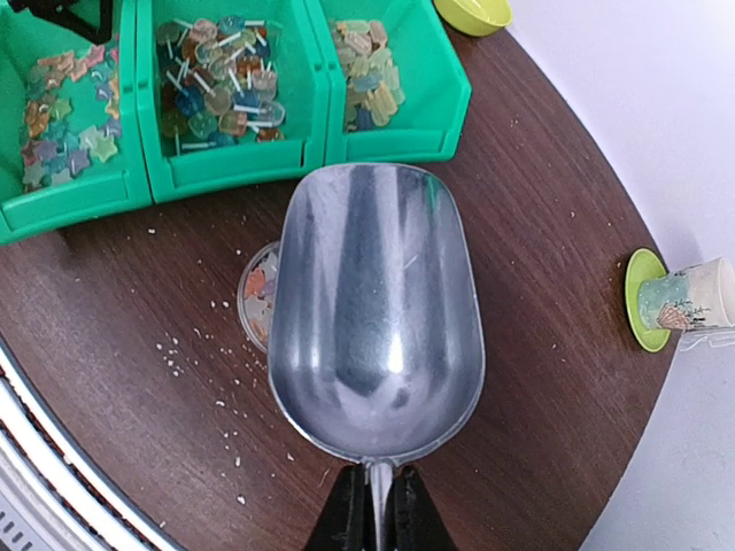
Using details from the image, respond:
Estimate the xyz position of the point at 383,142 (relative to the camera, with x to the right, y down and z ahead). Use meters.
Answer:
(0.007, -0.097, 0.279)

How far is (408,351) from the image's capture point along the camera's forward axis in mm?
100

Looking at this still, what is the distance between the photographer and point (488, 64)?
1.471 ft

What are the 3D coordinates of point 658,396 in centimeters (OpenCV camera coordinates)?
(44.5, 19.3, 47.5)

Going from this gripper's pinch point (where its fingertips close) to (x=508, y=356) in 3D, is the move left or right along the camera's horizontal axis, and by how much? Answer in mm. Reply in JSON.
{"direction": "right", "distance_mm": 133}

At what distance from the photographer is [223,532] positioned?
24.3 cm

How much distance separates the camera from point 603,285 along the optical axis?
45.2 cm

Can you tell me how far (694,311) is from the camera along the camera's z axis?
380 mm

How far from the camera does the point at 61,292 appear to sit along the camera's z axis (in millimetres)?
231

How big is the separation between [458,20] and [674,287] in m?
0.45

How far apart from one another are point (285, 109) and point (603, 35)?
1.488ft

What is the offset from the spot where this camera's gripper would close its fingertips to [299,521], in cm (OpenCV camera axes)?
(-6.2, 14.7, 17.5)

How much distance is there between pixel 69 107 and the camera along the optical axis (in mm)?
221

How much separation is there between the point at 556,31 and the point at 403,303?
0.56 metres

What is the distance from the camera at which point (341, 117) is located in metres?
0.25

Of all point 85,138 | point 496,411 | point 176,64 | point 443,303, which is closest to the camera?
point 443,303

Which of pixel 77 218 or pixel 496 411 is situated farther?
pixel 496 411

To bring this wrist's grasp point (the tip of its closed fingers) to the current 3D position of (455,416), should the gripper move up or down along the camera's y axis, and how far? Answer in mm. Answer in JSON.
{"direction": "up", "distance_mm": 19}

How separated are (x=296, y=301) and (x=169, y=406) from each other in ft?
0.71

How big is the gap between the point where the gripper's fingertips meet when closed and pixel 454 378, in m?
0.03

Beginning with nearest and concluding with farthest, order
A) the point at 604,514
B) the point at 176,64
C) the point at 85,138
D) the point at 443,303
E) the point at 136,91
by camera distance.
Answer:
the point at 443,303 < the point at 136,91 < the point at 85,138 < the point at 176,64 < the point at 604,514

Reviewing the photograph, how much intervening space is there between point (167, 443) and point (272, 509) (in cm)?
9.7

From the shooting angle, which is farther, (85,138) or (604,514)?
(604,514)

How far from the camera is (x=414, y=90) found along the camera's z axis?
32.1cm

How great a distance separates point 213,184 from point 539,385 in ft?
1.19

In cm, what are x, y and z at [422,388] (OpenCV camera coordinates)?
(1.2, 2.9, 9.6)

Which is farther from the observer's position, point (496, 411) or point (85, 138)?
point (496, 411)
